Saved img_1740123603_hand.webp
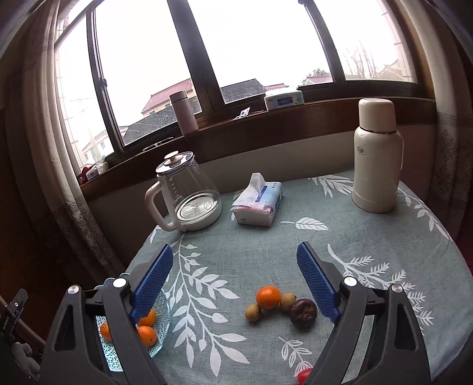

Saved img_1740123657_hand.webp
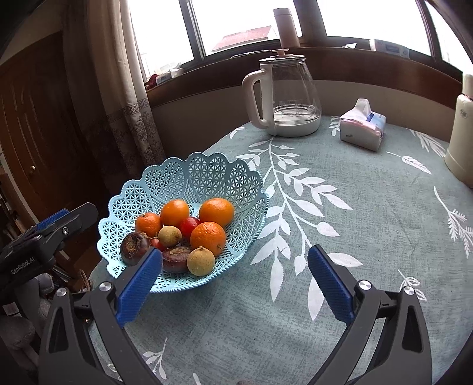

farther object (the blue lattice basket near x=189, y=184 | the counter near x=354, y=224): the blue lattice basket
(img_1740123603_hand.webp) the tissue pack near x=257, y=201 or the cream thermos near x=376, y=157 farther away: the tissue pack
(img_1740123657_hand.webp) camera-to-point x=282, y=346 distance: 4.4 inches
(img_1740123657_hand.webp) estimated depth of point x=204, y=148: 34.2 inches
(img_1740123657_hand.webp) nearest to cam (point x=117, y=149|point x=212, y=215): point x=212, y=215
